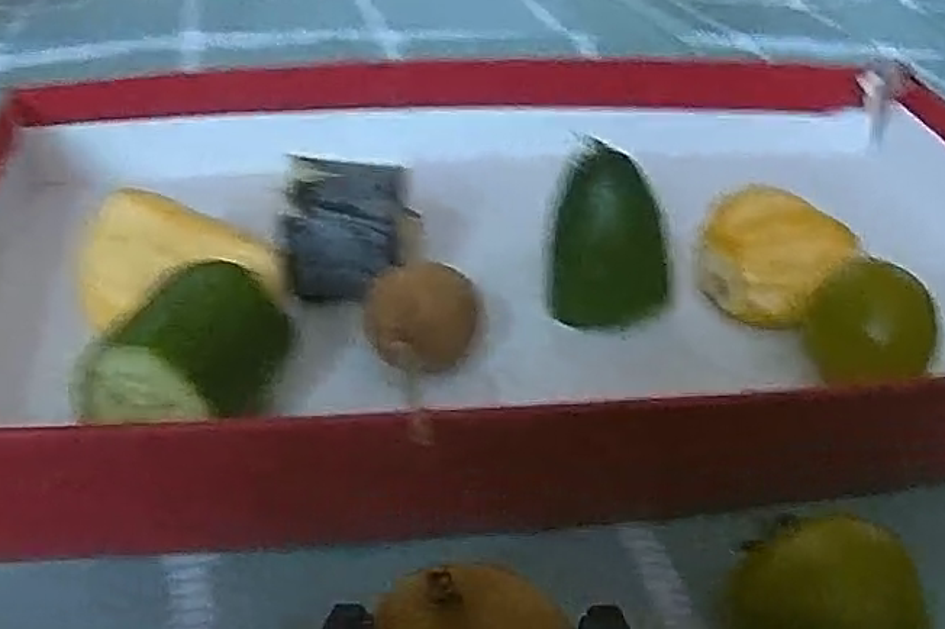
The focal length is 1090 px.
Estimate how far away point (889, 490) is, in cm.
23.0
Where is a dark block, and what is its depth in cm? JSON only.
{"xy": [344, 221], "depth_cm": 25.8}
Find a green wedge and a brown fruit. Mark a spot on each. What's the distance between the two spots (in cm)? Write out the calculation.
Green wedge: at (603, 252), depth ≈ 27.0 cm
Brown fruit: at (422, 312), depth ≈ 24.2 cm
Difference in the image plane ≈ 4.7 cm
Depth difference = 27.0 - 24.2 = 2.8 cm
Straight-line distance = √(difference in the image plane² + depth difference²) = √(4.7² + 2.8²) = 5.5 cm
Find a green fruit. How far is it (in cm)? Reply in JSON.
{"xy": [826, 606], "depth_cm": 16.5}
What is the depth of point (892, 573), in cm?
16.6
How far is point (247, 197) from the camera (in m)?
0.329
